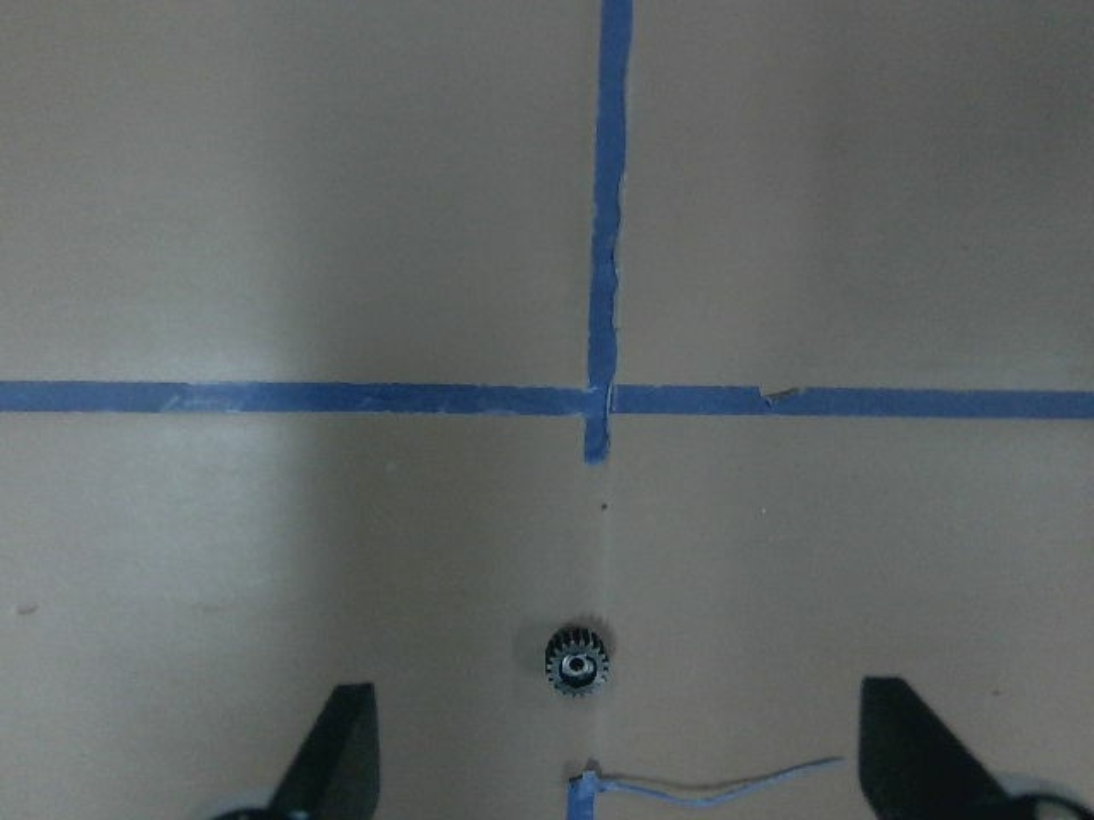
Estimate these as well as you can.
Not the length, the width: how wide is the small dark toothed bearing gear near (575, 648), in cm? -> 2.1 centimeters wide.
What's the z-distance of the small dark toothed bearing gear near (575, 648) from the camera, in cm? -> Somewhere near 27.3 centimeters.
